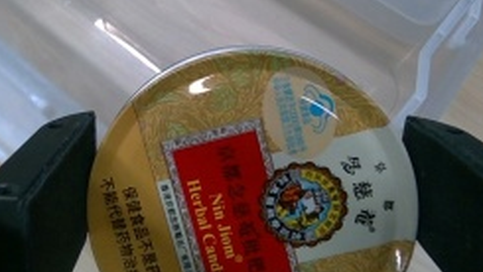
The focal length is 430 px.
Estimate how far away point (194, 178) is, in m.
0.076
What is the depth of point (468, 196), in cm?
7.1
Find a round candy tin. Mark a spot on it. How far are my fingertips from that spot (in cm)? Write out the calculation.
Where the fingertips would meet: at (238, 131), depth ≈ 11.2 cm
Round candy tin: at (253, 190), depth ≈ 7.5 cm
Forward = object depth − fingertip depth = 7.5 − 11.2 = -3.7 cm
Right of the fingertips ≈ 0.0 cm
Down from the fingertips ≈ 0.8 cm
Straight-line distance = √(forward² + right² + down²) = √((-3.7)² + 0.0² + 0.8²) = 3.8 cm
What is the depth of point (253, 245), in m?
0.075
